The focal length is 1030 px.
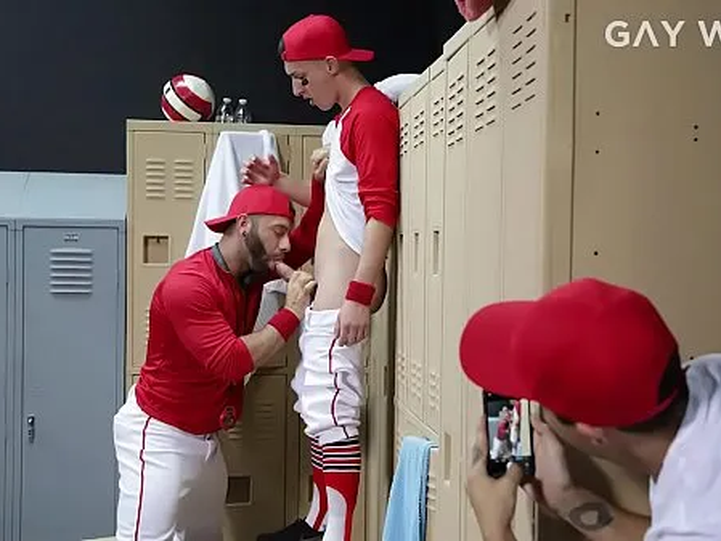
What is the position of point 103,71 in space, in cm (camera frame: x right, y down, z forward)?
(-121, -94, 486)

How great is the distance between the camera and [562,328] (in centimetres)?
130

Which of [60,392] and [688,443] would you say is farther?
[60,392]

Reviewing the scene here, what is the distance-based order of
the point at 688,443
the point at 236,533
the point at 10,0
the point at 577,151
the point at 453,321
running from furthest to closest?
1. the point at 10,0
2. the point at 236,533
3. the point at 453,321
4. the point at 577,151
5. the point at 688,443

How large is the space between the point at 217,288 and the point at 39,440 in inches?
64.4

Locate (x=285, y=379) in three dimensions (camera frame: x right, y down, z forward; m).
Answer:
(-0.28, 0.40, 3.79)

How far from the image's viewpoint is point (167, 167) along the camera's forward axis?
3.77 metres

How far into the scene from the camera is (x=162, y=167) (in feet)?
12.4

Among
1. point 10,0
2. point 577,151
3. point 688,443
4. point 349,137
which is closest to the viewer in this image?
point 688,443

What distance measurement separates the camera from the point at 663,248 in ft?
5.70

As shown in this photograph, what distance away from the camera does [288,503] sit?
12.5 feet

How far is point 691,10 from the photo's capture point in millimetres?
1734

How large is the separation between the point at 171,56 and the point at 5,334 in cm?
156

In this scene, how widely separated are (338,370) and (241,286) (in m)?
0.46

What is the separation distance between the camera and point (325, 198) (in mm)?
3097

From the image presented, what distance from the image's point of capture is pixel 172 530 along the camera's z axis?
10.0 ft

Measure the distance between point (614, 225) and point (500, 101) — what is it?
414mm

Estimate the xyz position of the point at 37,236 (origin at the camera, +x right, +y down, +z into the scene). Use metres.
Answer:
(-1.30, -0.14, 4.17)

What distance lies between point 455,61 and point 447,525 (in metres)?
1.09

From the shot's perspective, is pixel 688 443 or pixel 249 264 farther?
pixel 249 264

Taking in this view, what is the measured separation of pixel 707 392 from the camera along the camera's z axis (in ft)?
4.38

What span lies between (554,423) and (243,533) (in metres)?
2.59

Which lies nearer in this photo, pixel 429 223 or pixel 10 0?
pixel 429 223
